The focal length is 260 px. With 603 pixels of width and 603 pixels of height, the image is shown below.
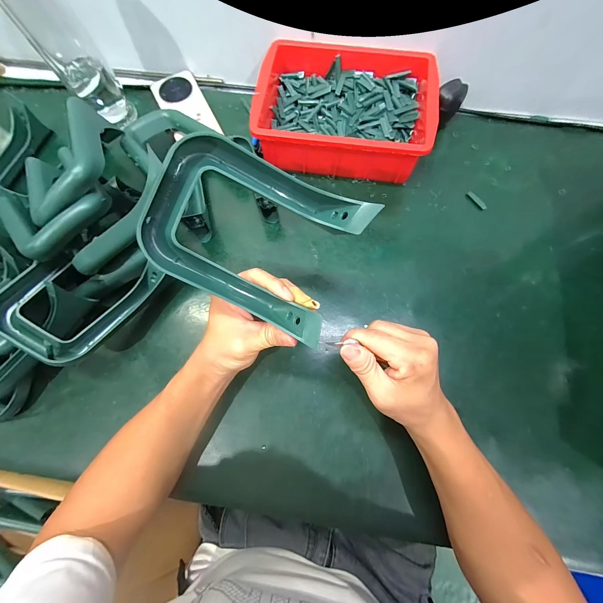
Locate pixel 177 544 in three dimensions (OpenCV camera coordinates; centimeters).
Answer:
(-18.8, 36.8, 39.2)

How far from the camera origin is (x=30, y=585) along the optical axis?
0.178 metres

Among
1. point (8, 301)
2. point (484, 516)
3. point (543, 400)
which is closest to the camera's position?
point (484, 516)

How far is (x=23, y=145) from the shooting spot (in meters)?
0.409

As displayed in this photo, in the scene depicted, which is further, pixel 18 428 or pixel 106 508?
pixel 18 428

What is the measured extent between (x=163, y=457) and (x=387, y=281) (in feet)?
1.080

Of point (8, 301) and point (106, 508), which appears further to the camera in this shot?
point (8, 301)

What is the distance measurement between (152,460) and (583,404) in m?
0.485

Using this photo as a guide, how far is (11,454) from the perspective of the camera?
30.8cm

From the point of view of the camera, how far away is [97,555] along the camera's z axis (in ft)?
0.704

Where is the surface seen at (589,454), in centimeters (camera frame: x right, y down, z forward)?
(32.3, 17.1, 29.0)

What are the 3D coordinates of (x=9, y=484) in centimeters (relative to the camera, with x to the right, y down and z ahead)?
(-34.6, 21.6, 30.6)

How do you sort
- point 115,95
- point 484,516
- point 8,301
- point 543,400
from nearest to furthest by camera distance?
point 484,516
point 8,301
point 543,400
point 115,95

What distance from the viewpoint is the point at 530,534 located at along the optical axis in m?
0.219

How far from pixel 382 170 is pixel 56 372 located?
518 millimetres

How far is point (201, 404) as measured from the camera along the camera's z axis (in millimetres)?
265

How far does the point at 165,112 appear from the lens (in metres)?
0.400

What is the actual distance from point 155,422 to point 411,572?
0.374 m

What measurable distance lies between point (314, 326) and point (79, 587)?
25.2 centimetres

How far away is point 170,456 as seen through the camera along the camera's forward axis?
0.842 ft

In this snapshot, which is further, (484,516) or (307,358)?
(307,358)

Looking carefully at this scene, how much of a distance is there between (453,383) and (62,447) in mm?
479

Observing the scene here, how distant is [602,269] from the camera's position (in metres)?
0.355
